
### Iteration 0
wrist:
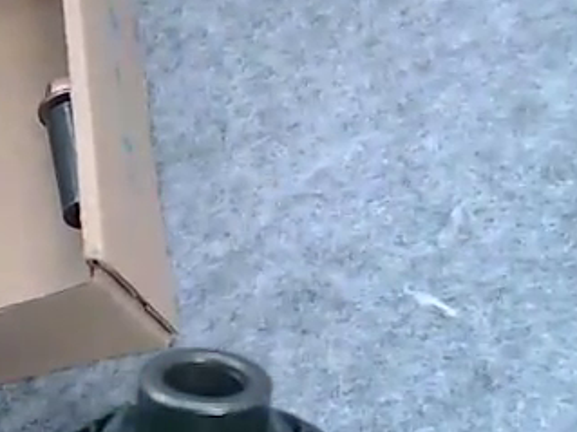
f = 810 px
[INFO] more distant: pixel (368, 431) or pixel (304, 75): pixel (304, 75)
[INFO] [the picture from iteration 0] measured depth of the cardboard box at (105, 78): 8.3 inches
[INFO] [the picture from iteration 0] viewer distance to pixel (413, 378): 7.9 inches

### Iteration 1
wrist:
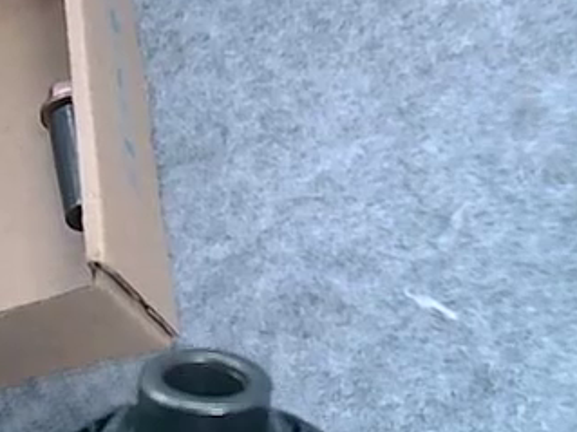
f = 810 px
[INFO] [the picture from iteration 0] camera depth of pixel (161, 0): 10.7 inches
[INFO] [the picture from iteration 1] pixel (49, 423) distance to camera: 8.5 inches
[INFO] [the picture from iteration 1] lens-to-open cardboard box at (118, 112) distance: 8.5 inches
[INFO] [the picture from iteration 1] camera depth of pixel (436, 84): 9.3 inches
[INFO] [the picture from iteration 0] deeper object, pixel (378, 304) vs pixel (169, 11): pixel (169, 11)
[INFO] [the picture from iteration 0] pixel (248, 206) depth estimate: 9.1 inches
